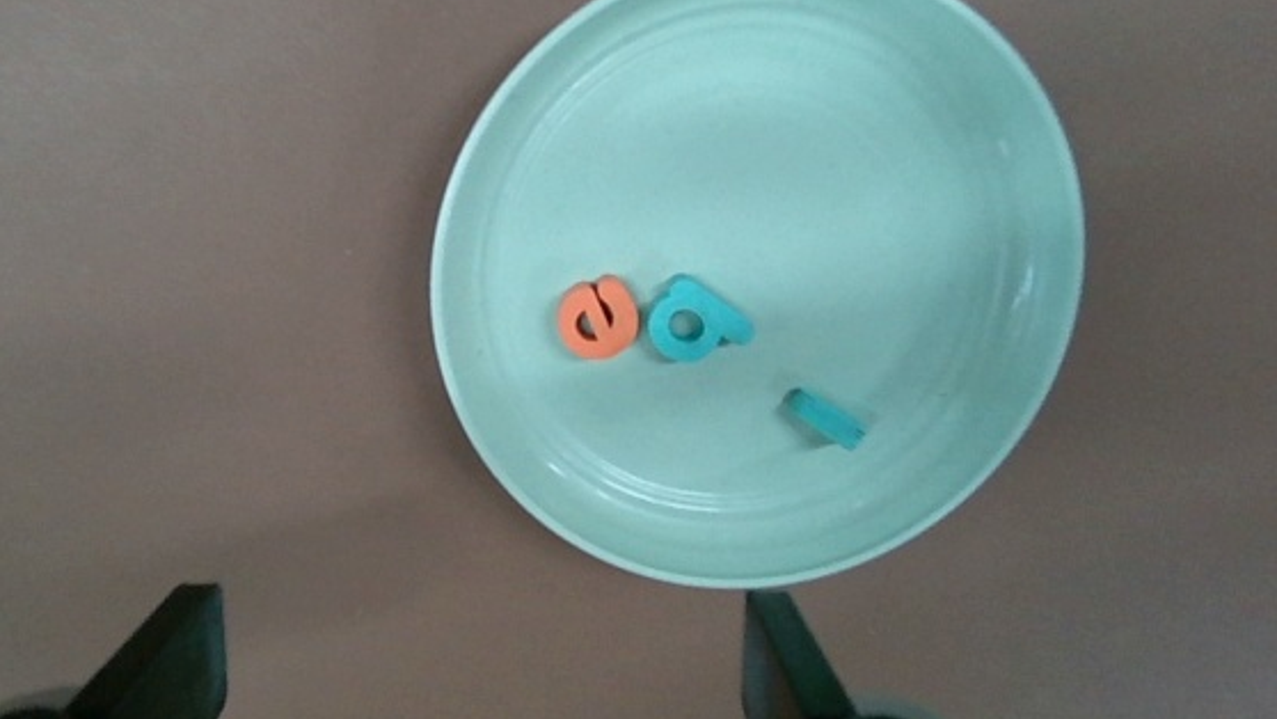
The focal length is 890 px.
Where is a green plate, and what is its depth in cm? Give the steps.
Location: (790, 124)
Edge pixels: (433, 265), (1081, 265)
Size in pixels = 1081 - 433 = 648 px
Physical size ≈ 19.7 cm
Depth = focal length · physical size / size in pixels = 890 · 19.7 / 648 = 27.1 cm
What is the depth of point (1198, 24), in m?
0.278
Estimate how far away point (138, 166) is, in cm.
27.1
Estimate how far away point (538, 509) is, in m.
0.279
